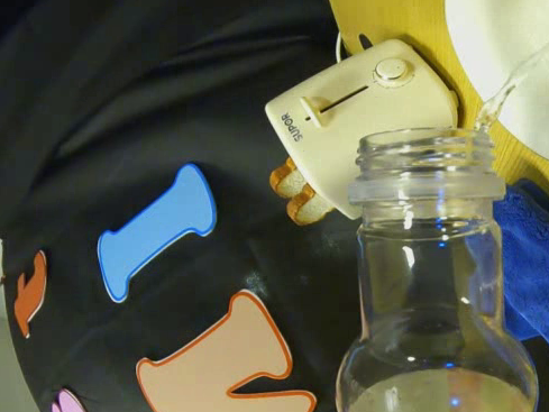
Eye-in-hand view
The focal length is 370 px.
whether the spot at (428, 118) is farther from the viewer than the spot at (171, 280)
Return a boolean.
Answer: False
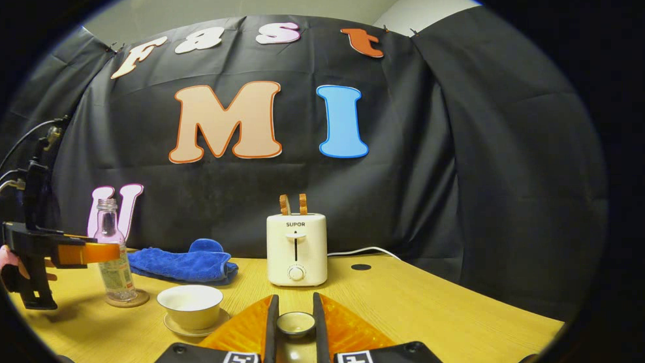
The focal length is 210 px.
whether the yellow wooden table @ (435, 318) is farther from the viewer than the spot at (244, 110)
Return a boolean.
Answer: False
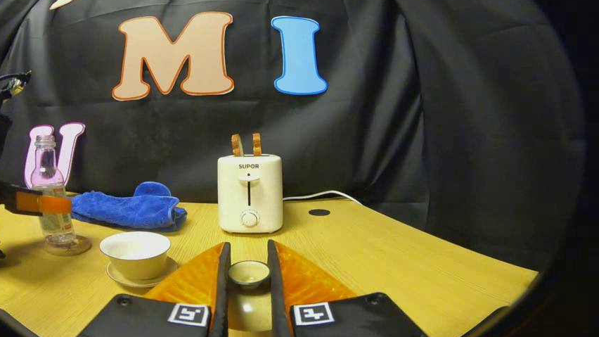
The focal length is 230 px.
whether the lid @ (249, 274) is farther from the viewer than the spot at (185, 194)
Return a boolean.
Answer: False
